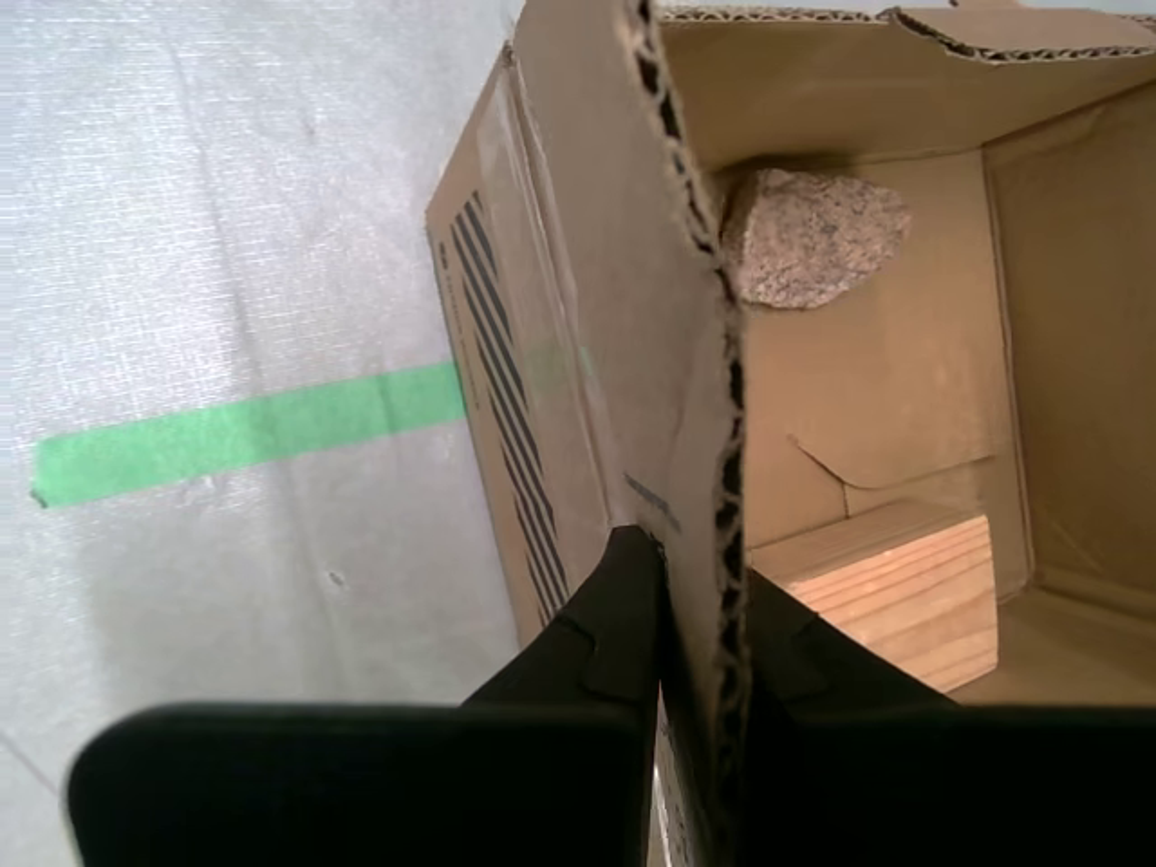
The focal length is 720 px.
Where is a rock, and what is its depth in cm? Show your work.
Pixel: (808, 235)
Edges: (808, 307), (820, 175)
Size in the image = √((820 - 808)² + (307 - 175)²) = 133 px
Actual size ≈ 4.5 cm
Distance from the camera = focal length × actual size / size in the image = 720 × 4.5 / 133 = 24.4 cm
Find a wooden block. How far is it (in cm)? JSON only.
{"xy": [900, 577], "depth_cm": 24.3}
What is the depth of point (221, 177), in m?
0.204
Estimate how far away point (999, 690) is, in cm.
25.2
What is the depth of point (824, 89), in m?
0.187
